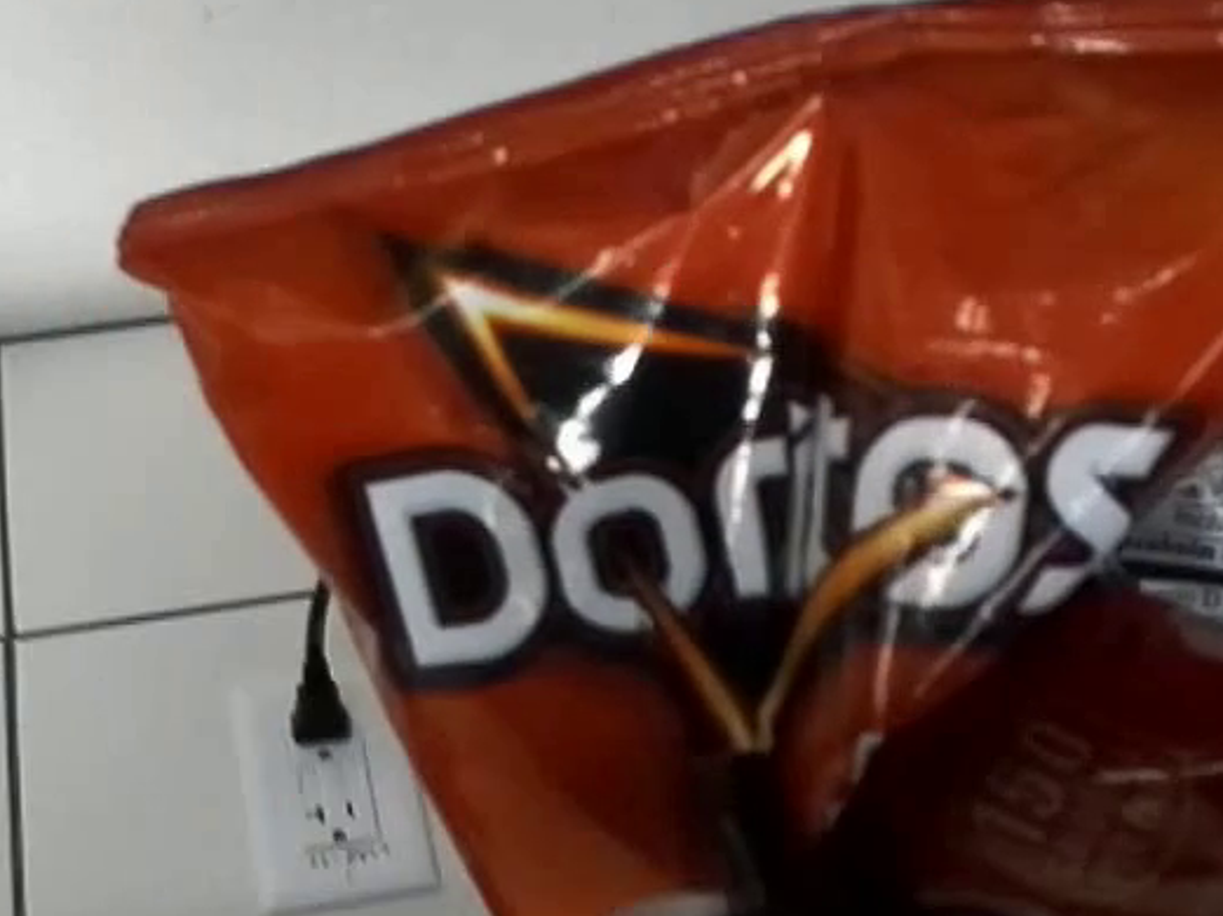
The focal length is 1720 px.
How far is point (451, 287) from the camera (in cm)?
13.9
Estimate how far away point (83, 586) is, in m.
0.802
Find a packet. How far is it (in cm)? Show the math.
Pixel: (721, 362)
Edges: (855, 12), (855, 853)
Size in pixels = 853 - 12 = 841 px
True size: about 6.7 cm
Depth = focal length * true size / size in pixels = 1720 * 6.7 / 841 = 13.7 cm
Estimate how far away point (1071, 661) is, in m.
0.152
